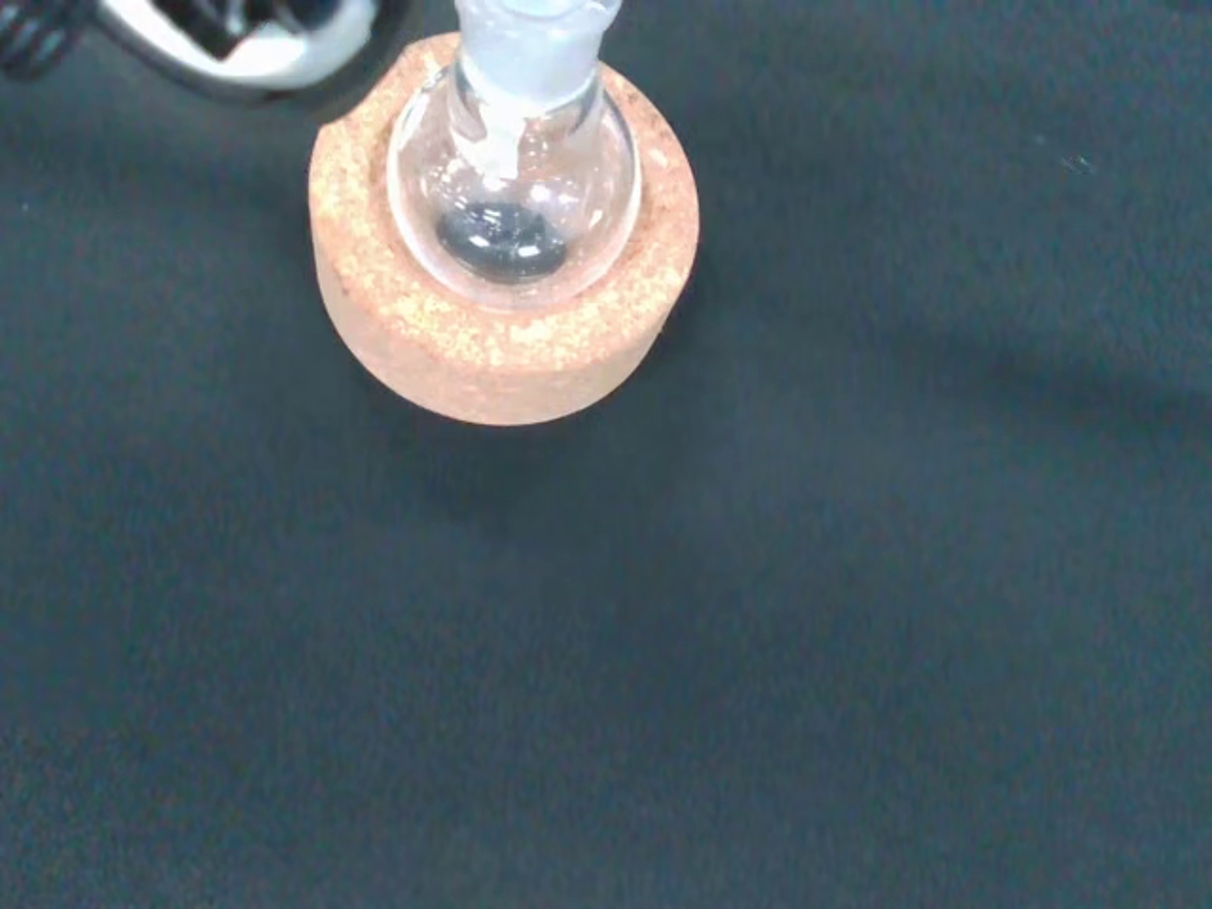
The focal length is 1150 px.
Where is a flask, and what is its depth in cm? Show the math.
Pixel: (514, 180)
Opposite edges: (389, 155), (637, 155)
Size in the image = 637 - 389 = 248 px
Actual size: about 4.8 cm
Depth = focal length * actual size / size in the image = 1150 * 4.8 / 248 = 22.3 cm
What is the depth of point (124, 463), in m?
0.230
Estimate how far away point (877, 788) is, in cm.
24.0
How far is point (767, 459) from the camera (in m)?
0.259
